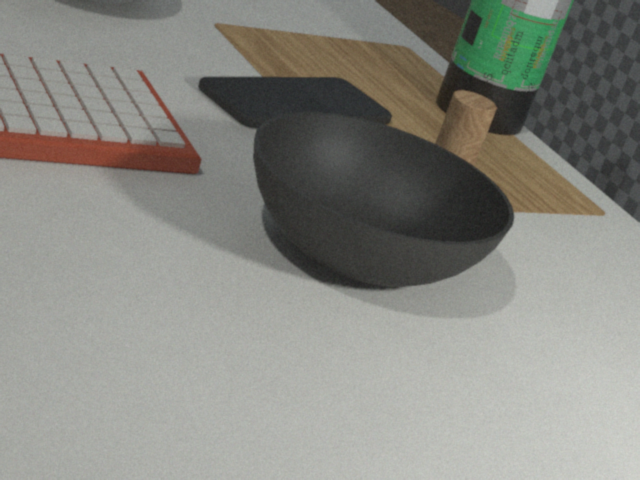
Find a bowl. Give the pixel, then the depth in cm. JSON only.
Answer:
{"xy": [377, 195], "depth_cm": 82.7}

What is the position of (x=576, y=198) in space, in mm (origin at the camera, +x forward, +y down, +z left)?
(973, -31, -193)

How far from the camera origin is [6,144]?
74.8 cm

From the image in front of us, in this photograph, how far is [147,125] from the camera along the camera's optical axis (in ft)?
2.696

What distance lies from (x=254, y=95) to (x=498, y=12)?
0.211 metres

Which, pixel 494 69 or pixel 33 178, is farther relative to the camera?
pixel 494 69

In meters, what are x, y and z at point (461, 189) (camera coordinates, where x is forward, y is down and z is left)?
(0.813, -0.032, -0.089)

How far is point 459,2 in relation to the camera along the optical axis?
410.9cm

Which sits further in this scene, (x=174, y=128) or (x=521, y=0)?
(x=521, y=0)

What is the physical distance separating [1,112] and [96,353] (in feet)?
0.739

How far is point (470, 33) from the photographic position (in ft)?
3.372

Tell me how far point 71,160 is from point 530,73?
0.416 meters

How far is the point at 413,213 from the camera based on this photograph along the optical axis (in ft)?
2.692

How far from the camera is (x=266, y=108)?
0.923 meters

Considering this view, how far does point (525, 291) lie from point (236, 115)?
0.800ft

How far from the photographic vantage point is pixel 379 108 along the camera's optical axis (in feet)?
3.259

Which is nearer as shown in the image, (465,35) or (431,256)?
(431,256)

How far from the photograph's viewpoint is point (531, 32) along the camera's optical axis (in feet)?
3.302
